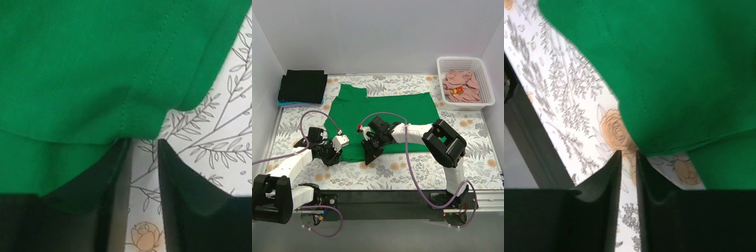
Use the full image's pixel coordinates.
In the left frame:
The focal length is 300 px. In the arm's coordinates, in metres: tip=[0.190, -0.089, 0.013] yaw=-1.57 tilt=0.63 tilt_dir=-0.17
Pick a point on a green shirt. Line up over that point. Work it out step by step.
Green shirt: pixel (59, 21)
Where the gripper would land: (142, 144)
Offset right in the image ≈ -0.036 m
Offset up in the image ≈ 0.058 m
Image right, in the arm's axes = (cos(yaw), sin(yaw)) = (cos(-1.57), sin(-1.57)) = (0.001, -1.000)
Image up, in the arm's axes = (-sin(yaw), cos(yaw)) = (1.000, 0.001)
Move = offset right · image right + offset up · image up = -0.036 · (0.001, -1.000) + 0.058 · (1.000, 0.001) = (0.058, 0.036) m
Goal = tip + move = (0.190, -0.089) + (0.058, 0.036) = (0.248, -0.053) m
Distance to move = √(0.058² + 0.036²) = 0.068 m
Lined up before moving (within 0.02 m)? 0.068 ≥ 0.02, so no
